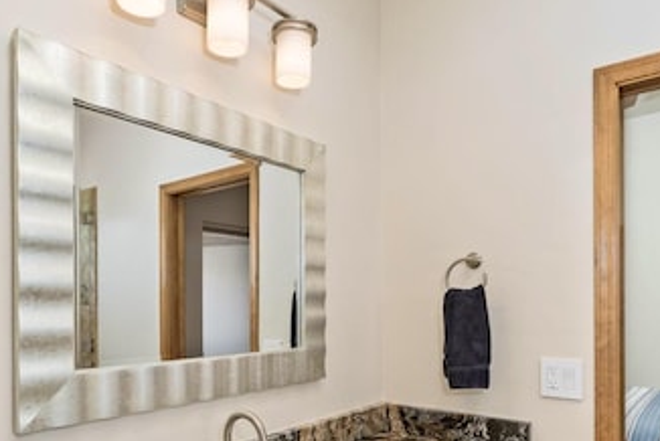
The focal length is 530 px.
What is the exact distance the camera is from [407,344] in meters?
1.90

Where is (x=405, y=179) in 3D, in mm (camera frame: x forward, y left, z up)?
(1988, -275, 138)

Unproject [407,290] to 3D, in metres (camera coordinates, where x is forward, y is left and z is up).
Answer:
(1.92, -0.28, -0.27)

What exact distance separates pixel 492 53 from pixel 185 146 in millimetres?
1092

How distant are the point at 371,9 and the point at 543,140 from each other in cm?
84

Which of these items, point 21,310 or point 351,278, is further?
point 351,278

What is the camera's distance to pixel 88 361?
1054mm

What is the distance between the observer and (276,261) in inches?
62.7

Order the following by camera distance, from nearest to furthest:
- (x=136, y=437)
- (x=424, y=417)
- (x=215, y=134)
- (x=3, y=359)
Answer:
1. (x=3, y=359)
2. (x=136, y=437)
3. (x=215, y=134)
4. (x=424, y=417)

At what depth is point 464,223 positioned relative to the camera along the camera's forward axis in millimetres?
1823

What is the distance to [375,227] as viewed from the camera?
2.01 metres

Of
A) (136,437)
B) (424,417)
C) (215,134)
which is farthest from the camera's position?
(424,417)

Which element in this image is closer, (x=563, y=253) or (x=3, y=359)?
(x=3, y=359)

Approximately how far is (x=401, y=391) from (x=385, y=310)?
31 cm

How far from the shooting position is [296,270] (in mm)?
1640

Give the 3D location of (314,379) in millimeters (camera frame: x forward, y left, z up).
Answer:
(1620, 50, -512)

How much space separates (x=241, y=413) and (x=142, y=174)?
2.00ft

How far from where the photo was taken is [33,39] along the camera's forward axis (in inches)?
41.7

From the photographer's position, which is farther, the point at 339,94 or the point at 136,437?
the point at 339,94

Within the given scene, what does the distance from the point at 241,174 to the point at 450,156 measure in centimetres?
77

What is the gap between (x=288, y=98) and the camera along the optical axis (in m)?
1.68

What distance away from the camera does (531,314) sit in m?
1.65

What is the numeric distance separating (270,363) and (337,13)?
47.9 inches
